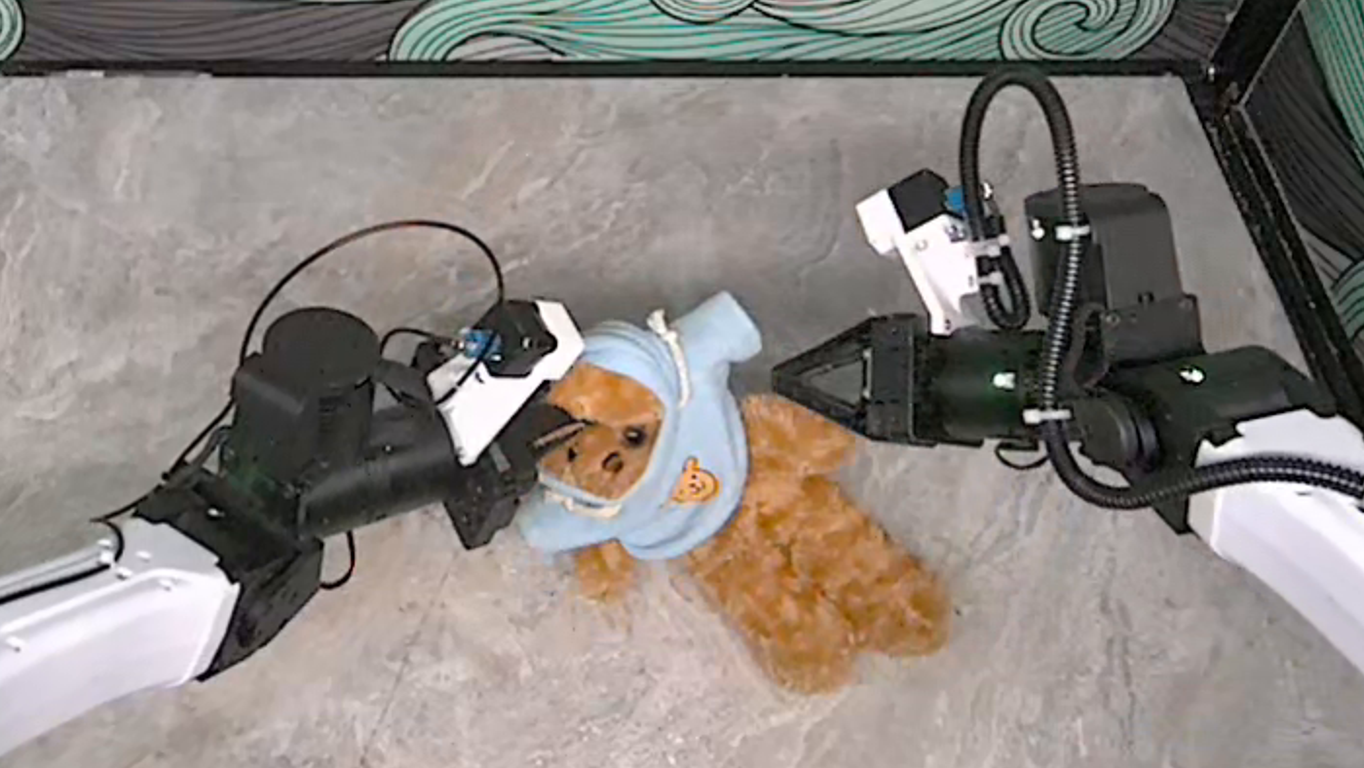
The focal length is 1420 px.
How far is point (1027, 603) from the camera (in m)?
0.927
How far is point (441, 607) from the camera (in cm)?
92.1
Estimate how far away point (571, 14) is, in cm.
123.2
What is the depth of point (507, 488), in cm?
73.2
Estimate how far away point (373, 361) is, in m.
0.676
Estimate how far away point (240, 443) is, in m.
0.677
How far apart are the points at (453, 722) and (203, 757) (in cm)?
15.3
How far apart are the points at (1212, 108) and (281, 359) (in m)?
0.946
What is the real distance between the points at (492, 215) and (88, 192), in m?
0.330
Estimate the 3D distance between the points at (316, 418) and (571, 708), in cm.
33.2
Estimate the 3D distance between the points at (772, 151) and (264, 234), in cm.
42.6
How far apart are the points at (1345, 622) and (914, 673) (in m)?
0.397
